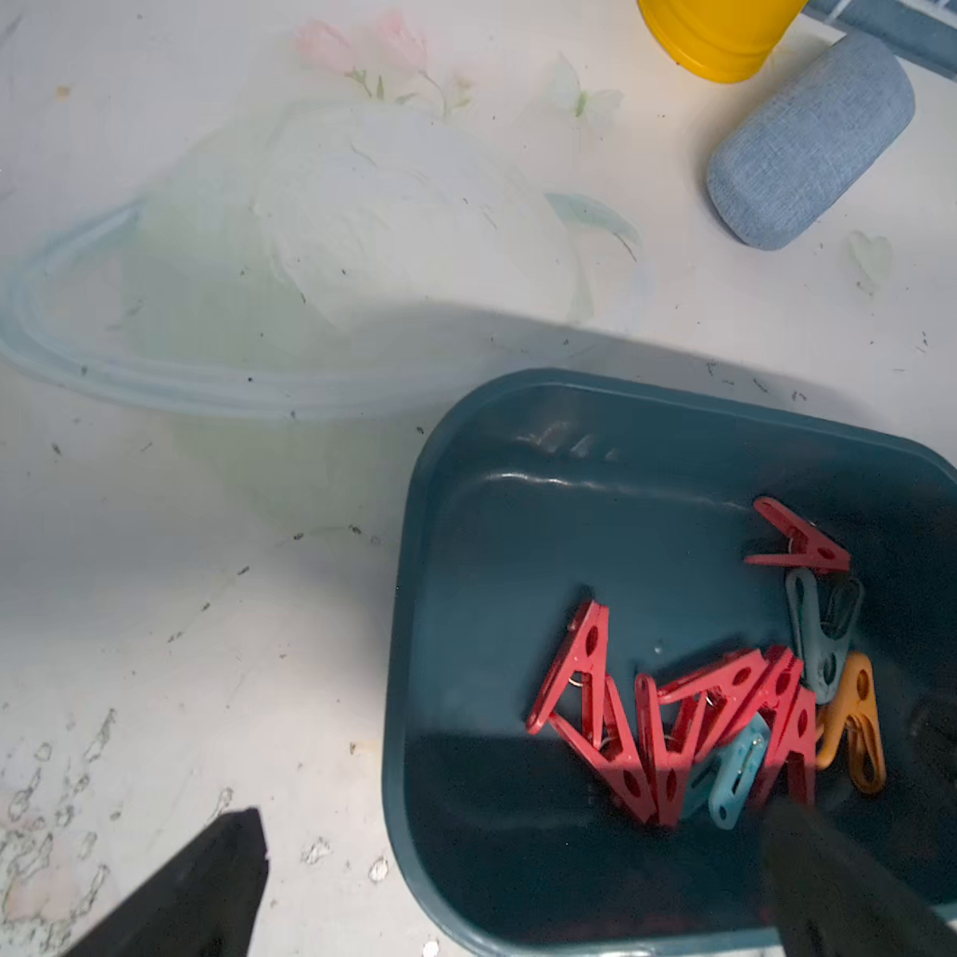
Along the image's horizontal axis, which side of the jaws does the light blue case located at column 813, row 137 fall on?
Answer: Right.
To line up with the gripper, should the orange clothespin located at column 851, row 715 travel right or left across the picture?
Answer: Left.
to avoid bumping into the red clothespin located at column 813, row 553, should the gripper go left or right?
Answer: Left.
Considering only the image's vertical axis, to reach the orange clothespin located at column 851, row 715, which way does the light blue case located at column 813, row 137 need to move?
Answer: Down.
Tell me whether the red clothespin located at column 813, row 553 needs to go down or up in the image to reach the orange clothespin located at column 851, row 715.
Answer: Down.
